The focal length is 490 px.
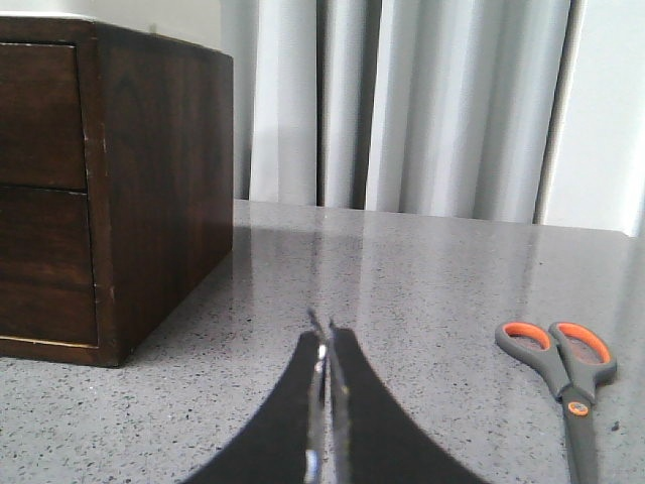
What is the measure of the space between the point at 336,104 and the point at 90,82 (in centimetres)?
49.1

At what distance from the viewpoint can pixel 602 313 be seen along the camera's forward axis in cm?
44.5

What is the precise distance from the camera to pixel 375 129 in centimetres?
72.6

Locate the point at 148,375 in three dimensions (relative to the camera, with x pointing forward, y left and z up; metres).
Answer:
(0.311, 0.111, -0.090)

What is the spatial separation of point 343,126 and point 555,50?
0.303 metres

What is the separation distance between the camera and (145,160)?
0.324m

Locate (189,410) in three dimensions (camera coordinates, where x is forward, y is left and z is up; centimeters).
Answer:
(28.3, 7.8, -10.2)

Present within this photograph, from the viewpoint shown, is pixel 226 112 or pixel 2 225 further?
pixel 226 112

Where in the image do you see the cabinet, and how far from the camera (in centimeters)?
(162, 182), 35.2 centimeters

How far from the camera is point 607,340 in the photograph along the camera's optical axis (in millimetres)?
395

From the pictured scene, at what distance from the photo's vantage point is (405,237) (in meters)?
0.639

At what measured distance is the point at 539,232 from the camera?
69.6cm

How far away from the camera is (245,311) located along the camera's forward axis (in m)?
0.406

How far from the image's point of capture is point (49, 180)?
0.926 feet

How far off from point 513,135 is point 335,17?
306 millimetres

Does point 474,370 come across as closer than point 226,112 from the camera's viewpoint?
Yes

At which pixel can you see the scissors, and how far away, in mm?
[566,372], 334 mm

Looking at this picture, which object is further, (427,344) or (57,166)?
(427,344)

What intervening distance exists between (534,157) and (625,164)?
11.9 centimetres
